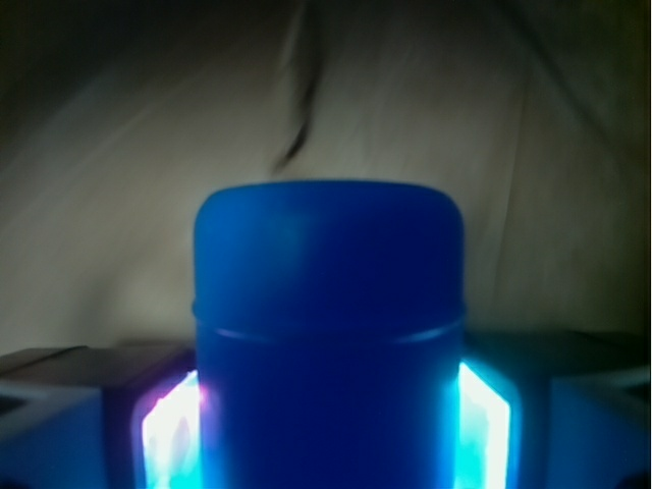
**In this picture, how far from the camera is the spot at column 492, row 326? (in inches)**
Close to 3.0 inches.

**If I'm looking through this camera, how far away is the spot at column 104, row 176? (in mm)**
It's about 86 millimeters away.

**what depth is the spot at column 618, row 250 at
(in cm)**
I'd say 7.5 centimeters.

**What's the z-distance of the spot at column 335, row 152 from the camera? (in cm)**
It's about 8.1 centimeters away.

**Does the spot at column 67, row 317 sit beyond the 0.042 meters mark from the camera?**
yes

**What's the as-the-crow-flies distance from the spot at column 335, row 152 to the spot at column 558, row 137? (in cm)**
I get 5.5 centimeters.

